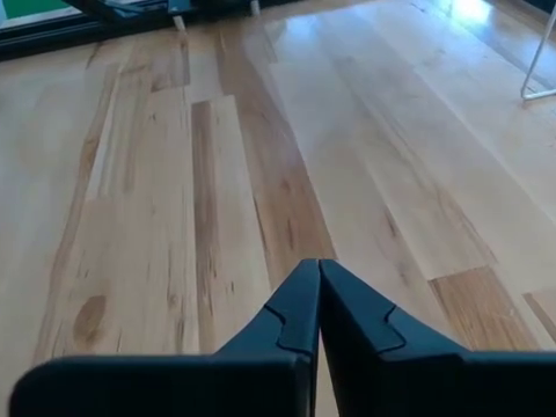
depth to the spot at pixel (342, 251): 233 millimeters
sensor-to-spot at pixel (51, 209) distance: 296 millimeters
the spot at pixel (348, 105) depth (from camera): 340 millimeters
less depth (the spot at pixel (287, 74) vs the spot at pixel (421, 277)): the spot at pixel (421, 277)
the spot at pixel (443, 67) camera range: 363 millimeters
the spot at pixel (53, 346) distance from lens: 214 millimeters
